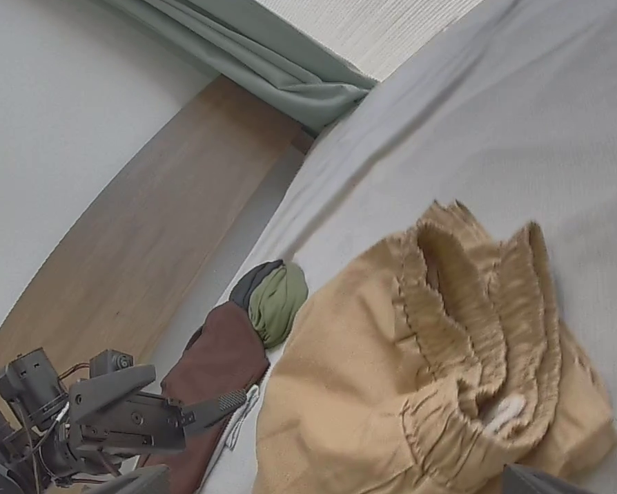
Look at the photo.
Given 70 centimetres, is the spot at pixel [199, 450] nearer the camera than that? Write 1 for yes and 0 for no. 1
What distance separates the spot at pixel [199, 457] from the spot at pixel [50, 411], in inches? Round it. 9 inches
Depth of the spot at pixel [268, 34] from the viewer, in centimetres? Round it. 115 centimetres
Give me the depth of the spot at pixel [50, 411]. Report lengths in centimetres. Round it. 25 centimetres
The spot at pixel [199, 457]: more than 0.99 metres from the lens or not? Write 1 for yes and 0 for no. 0
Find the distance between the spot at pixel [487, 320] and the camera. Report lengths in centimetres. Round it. 17 centimetres
